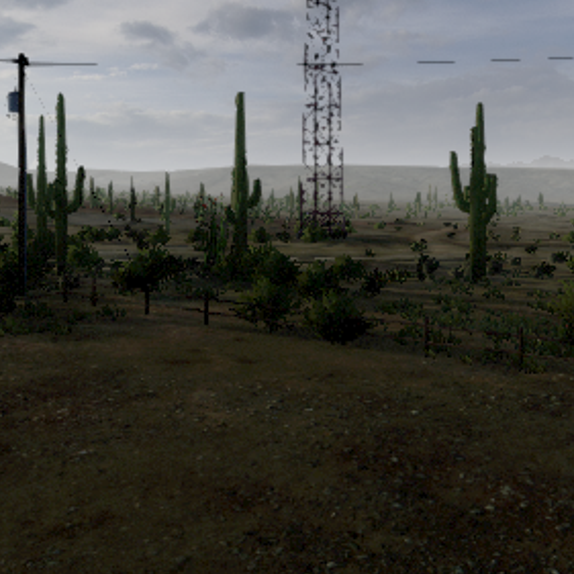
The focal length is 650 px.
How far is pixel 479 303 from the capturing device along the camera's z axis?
2817 centimetres

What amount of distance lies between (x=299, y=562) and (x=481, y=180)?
32.4 metres

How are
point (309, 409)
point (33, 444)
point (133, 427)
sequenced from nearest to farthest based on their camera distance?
point (33, 444) < point (133, 427) < point (309, 409)

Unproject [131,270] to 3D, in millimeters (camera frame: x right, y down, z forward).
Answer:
(-6453, -762, 27507)

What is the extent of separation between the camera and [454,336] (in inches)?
757

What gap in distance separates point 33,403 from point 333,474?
645 centimetres

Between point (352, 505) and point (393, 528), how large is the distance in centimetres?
69

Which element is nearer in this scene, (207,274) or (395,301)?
(395,301)

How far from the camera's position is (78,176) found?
32.4m

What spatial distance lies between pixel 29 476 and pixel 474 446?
646cm

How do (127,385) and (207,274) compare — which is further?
(207,274)

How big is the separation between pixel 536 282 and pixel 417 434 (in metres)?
28.3

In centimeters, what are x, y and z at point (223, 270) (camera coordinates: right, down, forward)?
(-293, -85, 3068)

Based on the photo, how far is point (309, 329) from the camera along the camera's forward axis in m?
19.5

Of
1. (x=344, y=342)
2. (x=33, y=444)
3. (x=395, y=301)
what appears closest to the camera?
(x=33, y=444)

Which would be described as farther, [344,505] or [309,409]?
[309,409]

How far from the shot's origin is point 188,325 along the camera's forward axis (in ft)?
69.5

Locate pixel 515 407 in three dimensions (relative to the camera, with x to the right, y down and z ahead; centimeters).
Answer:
(434, 223, 1270)

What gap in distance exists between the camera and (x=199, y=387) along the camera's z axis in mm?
13879

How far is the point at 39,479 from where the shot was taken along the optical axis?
9270 mm

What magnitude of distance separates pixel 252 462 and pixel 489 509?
3.24m

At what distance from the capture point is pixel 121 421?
11.6 m

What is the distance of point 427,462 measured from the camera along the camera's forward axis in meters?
9.77
